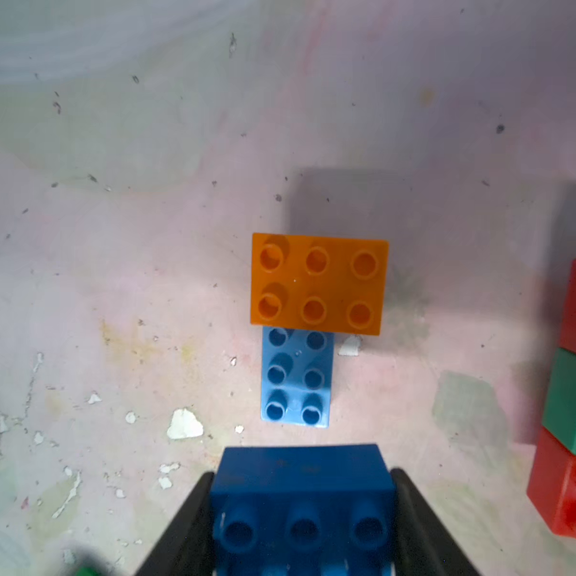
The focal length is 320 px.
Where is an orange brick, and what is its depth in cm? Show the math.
Pixel: (317, 279)
Opposite edges: (251, 280), (384, 288)
Apparent size = √((384 - 251)² + (288 - 280)²) = 133 px
Physical size ≈ 4.7 cm
Depth = focal length · physical size / apparent size = 320 · 4.7 / 133 = 11.3 cm
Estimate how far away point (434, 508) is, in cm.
16.6
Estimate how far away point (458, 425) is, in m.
0.156
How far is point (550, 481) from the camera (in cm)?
12.4
